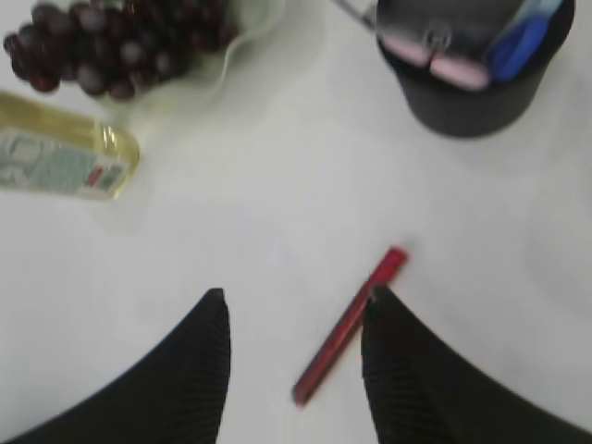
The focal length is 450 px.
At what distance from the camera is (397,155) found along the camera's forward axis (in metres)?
0.308

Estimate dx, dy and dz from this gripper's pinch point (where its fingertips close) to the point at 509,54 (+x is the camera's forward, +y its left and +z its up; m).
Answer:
(0.063, -0.086, 0.086)

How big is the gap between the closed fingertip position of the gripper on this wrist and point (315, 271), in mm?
200

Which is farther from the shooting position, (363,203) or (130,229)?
(130,229)

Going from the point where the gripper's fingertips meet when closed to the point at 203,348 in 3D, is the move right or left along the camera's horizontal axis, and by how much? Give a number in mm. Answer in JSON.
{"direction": "left", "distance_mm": 18}

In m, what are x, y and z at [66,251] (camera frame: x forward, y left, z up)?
(0.403, 0.204, -0.041)

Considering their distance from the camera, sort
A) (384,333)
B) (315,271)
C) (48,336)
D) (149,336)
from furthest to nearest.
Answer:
(48,336)
(149,336)
(315,271)
(384,333)

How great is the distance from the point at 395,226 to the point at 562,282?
0.101 metres

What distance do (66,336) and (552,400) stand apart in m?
0.372

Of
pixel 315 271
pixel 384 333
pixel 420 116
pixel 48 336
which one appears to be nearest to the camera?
pixel 384 333

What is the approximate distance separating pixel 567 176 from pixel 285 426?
0.245 m

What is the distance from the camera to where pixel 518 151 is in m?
0.283

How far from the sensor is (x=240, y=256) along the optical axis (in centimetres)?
34.1

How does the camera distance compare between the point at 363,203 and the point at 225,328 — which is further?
the point at 363,203

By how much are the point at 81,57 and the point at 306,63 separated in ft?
0.504

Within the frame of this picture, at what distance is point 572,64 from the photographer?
0.277 m

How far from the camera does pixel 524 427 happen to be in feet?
0.201

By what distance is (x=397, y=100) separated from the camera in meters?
0.312

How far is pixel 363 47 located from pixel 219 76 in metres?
0.115

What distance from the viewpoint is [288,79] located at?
0.343 metres

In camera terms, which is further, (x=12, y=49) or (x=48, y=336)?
(x=48, y=336)

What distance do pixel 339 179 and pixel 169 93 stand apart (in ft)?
0.545

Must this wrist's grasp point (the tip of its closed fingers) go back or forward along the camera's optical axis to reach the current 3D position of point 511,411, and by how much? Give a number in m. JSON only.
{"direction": "back", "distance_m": 0.055}

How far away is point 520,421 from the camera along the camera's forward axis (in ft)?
0.208

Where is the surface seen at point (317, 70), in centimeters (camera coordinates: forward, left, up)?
(33.6, -1.5, 9.9)

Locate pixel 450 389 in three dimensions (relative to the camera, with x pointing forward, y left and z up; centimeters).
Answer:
(7.3, -2.4, -2.9)

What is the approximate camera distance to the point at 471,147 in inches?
11.52
